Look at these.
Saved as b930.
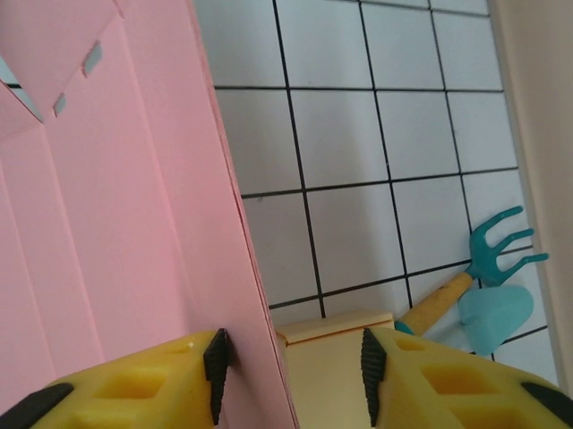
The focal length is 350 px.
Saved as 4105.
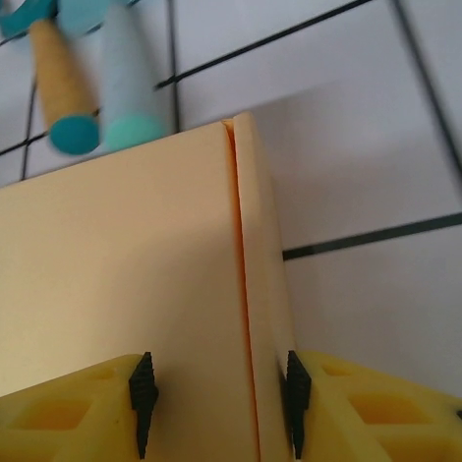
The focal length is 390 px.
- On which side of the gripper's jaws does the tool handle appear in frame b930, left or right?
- right
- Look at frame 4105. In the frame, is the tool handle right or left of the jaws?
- left
